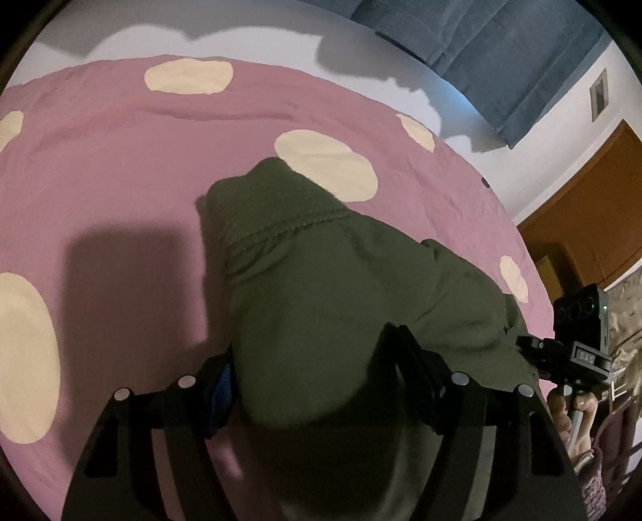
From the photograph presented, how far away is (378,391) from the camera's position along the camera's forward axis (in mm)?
91

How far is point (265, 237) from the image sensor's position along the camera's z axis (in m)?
0.101

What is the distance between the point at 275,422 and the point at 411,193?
0.838 ft

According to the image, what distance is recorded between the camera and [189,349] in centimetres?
9.3

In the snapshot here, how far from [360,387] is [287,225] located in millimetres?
74

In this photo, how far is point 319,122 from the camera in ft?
0.764

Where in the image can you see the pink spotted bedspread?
(120,168)

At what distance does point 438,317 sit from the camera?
14.9 centimetres

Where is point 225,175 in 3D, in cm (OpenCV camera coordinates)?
(-6.5, -6.2, 14.8)

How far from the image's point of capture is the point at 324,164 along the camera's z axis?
202mm

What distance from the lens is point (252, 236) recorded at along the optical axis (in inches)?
4.00

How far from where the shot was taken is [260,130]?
18.6 cm

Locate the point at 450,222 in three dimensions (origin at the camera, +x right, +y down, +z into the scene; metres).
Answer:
(0.159, -0.055, 0.274)

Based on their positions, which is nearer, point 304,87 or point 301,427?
point 301,427

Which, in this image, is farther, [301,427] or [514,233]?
[514,233]

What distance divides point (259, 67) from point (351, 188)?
0.718 ft

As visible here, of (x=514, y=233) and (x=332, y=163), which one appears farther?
(x=514, y=233)

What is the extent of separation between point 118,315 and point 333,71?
0.597 metres
